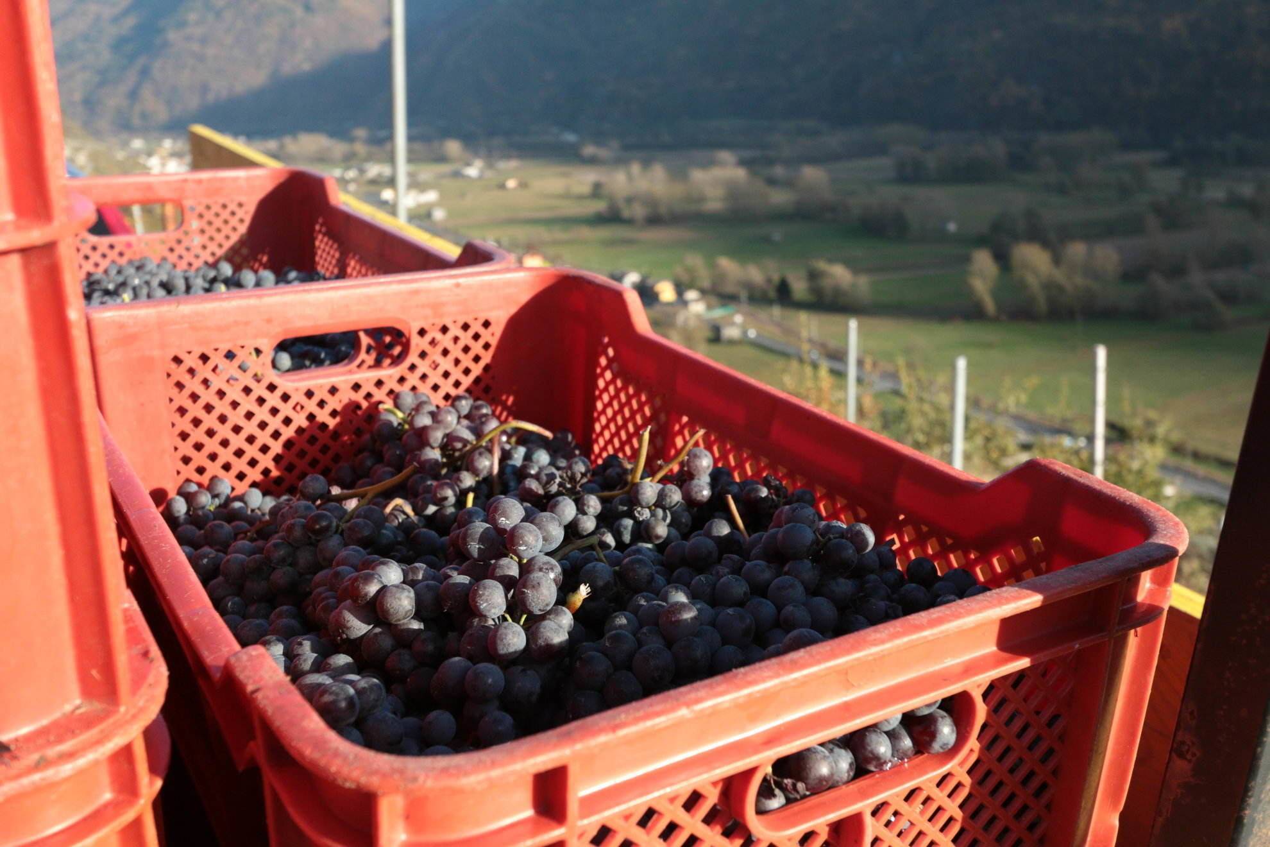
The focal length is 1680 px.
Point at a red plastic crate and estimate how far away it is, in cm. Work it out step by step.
Pixel: (260, 225)
Edges: (77, 190), (512, 259)
Apparent span = √((512 − 77)² + (259 − 190)²) = 440 px
True span ≈ 43.0 cm
Distance = focal length × true span / apparent span = 1680 × 43.0 / 440 = 164.2 cm
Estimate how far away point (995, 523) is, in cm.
140.4
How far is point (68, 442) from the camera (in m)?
1.31
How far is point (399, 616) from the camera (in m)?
1.39
